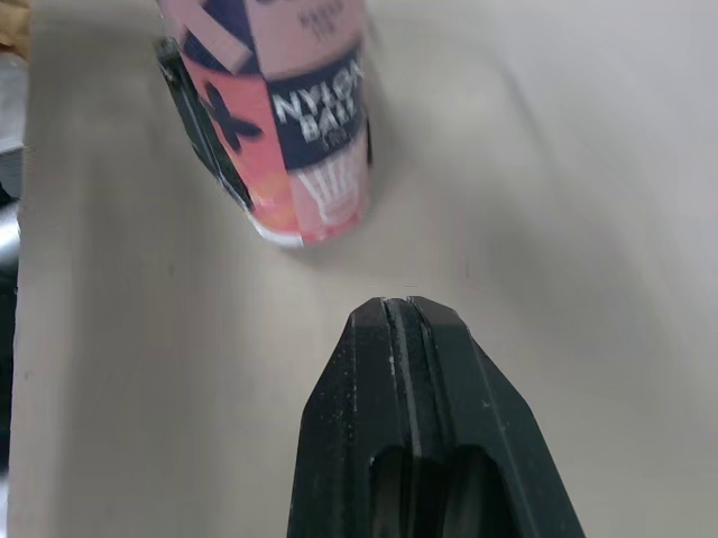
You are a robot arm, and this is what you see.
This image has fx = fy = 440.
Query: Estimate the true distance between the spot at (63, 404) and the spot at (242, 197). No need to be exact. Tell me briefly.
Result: 127 mm or so.
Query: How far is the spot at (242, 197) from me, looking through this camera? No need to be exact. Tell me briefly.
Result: The camera is 201 mm from the spot at (242, 197).
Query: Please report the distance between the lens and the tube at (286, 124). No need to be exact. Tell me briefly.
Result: Maybe 156 mm.
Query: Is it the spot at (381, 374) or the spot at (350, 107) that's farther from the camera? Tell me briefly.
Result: The spot at (350, 107) sits farther back.
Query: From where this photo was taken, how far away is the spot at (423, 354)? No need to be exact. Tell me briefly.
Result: Around 69 mm.
